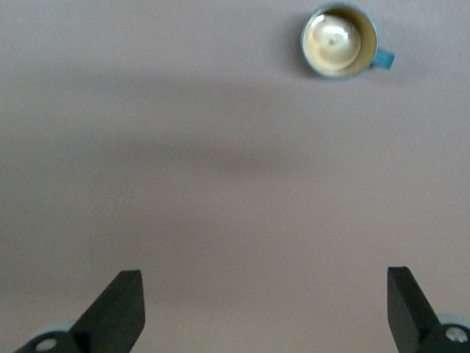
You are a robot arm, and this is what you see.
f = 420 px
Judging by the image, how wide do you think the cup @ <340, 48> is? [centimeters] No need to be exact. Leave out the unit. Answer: 9
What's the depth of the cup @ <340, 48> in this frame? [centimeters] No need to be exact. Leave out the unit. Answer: 53
